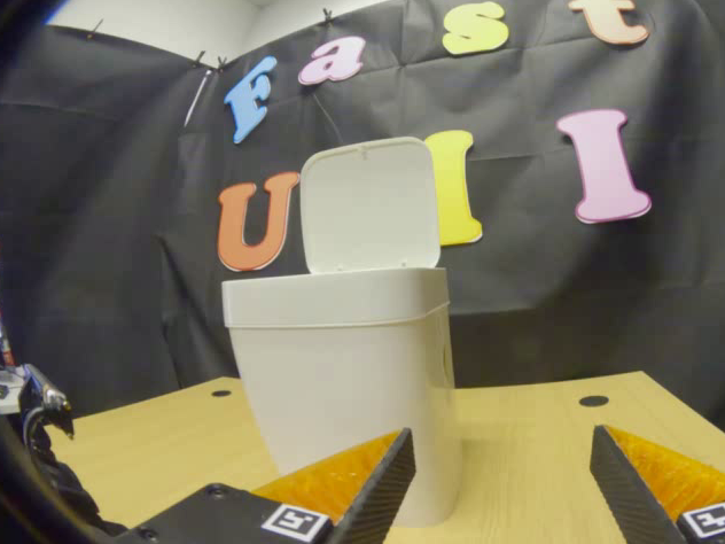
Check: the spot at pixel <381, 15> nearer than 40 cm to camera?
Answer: nope
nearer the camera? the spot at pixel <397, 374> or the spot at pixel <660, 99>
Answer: the spot at pixel <397, 374>
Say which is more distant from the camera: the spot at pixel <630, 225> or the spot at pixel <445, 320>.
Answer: the spot at pixel <630, 225>
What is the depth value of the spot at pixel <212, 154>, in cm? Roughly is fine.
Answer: 124 cm
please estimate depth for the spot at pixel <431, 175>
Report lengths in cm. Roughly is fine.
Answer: 45 cm
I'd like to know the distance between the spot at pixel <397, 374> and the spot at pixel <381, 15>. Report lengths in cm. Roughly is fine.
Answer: 131 cm
